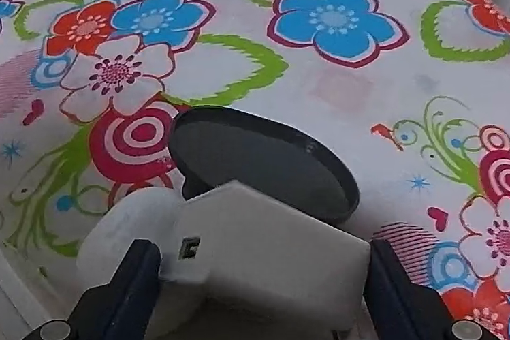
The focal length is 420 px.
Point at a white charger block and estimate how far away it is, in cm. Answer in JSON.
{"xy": [255, 252], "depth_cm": 9.5}
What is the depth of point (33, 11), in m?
0.293
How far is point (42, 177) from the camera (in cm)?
18.1
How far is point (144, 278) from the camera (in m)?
0.099
